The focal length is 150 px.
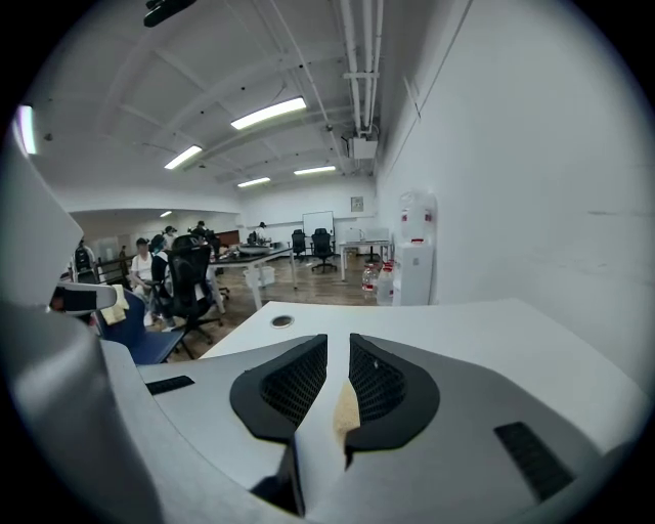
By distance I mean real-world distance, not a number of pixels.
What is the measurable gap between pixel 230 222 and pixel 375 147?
21.141 feet

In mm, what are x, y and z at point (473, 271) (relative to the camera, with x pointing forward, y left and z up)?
(720, -797, -59)

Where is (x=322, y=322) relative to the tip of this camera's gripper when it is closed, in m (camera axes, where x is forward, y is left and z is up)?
(0.286, 0.027, -0.110)

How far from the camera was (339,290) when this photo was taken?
2.622 meters

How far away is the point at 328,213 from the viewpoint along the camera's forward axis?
5.570 meters

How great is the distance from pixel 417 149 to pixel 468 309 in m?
1.728

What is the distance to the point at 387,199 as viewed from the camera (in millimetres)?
3242

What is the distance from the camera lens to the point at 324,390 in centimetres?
20.0

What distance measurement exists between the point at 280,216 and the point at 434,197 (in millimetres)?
5776

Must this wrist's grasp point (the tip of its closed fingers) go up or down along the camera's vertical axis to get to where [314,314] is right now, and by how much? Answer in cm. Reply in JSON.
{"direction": "down", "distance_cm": 10.3}

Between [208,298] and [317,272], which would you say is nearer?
[208,298]

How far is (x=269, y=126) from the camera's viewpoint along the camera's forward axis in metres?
2.616

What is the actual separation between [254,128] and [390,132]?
9.393ft

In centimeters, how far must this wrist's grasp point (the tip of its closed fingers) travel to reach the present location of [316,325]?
30.0

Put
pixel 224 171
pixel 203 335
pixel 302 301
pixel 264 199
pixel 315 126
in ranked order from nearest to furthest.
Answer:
pixel 203 335
pixel 302 301
pixel 315 126
pixel 224 171
pixel 264 199

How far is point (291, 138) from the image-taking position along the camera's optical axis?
3267 millimetres

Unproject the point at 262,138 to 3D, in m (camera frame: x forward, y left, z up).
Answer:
(2.868, 1.718, 2.891)

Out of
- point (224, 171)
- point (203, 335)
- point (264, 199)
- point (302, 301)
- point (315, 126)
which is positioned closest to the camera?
point (203, 335)

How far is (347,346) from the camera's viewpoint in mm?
300

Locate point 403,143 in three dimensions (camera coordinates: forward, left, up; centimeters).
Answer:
(170.1, -92.5, 160.2)

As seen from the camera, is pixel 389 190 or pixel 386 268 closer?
pixel 386 268

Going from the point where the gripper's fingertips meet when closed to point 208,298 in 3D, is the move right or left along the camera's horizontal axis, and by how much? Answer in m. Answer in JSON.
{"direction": "left", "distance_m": 1.352}

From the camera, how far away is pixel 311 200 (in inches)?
221.39

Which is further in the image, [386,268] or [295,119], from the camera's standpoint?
[295,119]

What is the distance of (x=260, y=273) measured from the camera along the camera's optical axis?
296.6 cm

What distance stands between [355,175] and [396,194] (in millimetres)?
3452

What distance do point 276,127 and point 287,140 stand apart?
2.265ft
